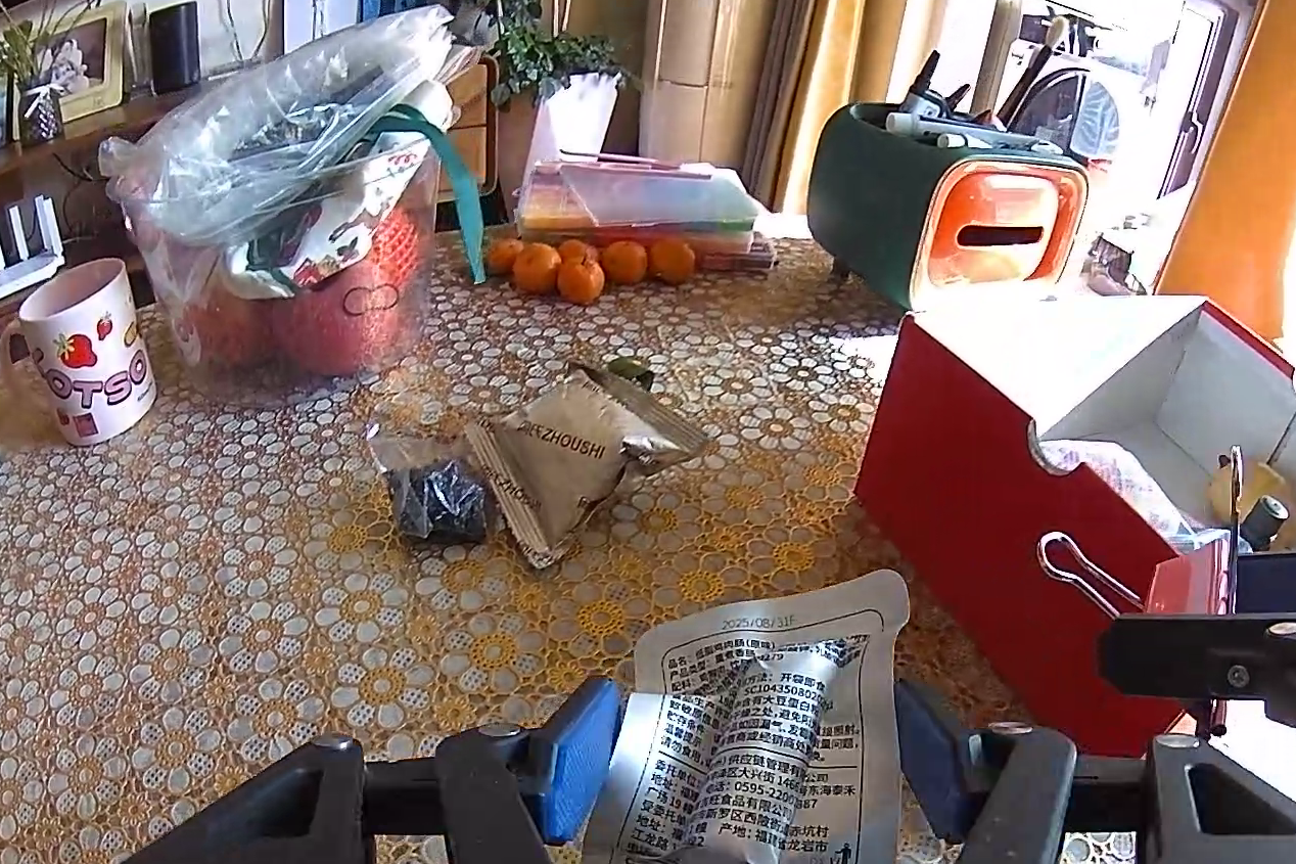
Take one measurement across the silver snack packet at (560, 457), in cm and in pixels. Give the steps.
Physical size ≈ 9.3 cm
Edges: (499, 504), (646, 392)
Apparent size = √((646 − 499)² + (504 − 392)²) = 185 px
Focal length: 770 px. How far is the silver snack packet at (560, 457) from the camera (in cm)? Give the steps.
Depth = focal length × physical size ÷ apparent size = 770 × 9.3 ÷ 185 = 38.7 cm
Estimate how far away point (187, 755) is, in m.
0.234
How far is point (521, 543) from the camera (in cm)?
34.4
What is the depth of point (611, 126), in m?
1.753
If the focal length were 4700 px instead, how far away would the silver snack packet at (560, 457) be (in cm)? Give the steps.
Depth = focal length × physical size ÷ apparent size = 4700 × 9.3 ÷ 185 = 236.3 cm
